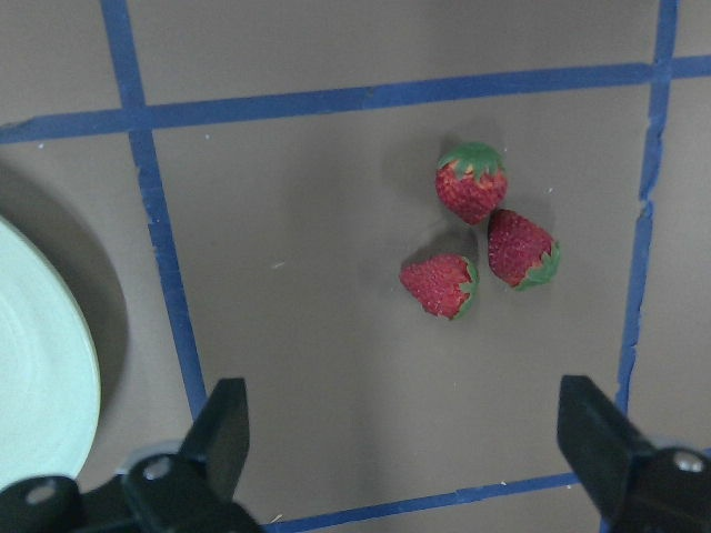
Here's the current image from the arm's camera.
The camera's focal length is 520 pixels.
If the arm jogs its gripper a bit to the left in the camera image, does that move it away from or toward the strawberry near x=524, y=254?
away from
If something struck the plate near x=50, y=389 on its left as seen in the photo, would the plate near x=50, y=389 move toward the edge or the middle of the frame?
the middle
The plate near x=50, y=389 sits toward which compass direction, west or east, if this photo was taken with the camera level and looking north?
west
